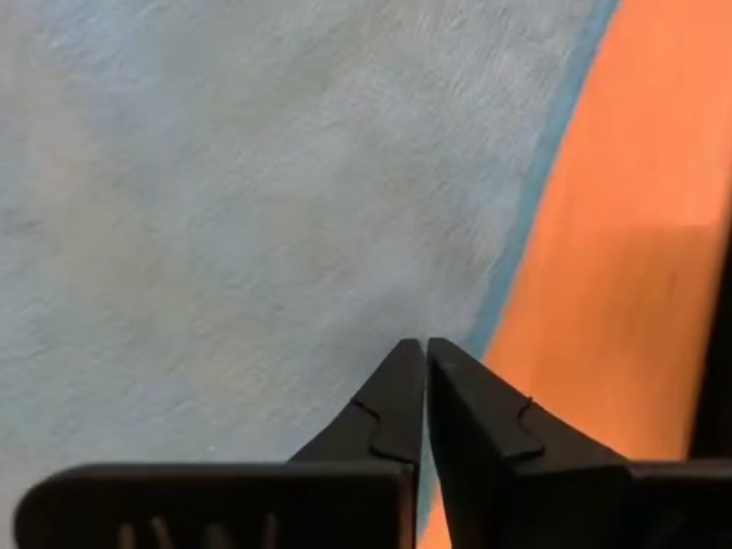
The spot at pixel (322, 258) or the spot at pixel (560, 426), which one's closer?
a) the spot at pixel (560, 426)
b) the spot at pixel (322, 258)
a)

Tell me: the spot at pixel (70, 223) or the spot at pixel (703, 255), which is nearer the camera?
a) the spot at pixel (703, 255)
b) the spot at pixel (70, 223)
b)

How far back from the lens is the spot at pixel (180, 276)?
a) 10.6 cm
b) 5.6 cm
a)

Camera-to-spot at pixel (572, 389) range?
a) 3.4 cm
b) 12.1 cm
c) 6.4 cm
b)

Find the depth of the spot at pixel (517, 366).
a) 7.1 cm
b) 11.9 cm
b)

